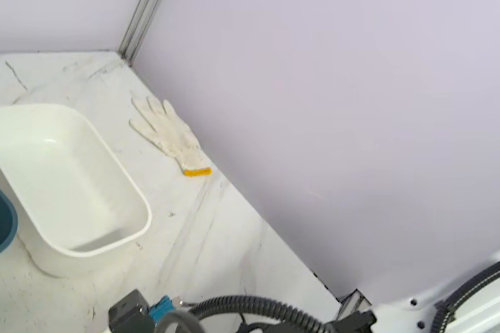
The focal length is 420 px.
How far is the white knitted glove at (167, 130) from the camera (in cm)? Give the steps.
Physical size: about 21.5 cm
Edge pixels: (133, 99), (211, 170)
Size in pixels = sqrt((211 - 133)^2 + (170 - 99)^2) = 105 px
Distance = focal length * physical size / size in pixels = 420 * 21.5 / 105 = 86.0 cm
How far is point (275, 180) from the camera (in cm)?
89.9
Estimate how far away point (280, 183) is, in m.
0.894
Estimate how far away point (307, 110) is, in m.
0.827
